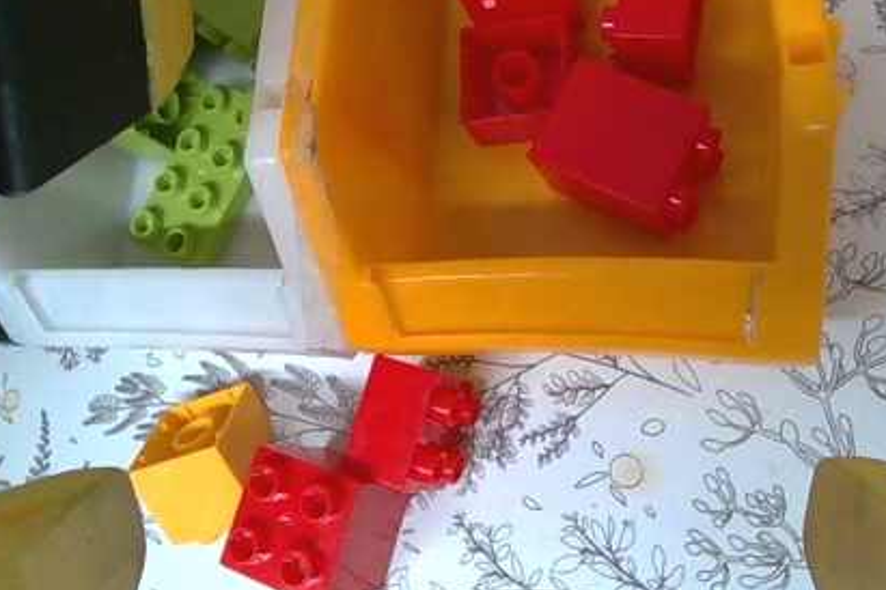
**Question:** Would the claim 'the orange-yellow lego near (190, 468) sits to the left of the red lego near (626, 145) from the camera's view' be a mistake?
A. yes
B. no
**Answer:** B. no

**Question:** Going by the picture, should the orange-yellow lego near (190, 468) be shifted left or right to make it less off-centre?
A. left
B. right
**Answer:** B. right

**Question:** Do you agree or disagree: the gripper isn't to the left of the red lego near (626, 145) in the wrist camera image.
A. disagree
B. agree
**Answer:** A. disagree

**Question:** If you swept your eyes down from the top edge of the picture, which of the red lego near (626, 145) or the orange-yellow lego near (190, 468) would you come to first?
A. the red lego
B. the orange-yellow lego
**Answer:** A. the red lego

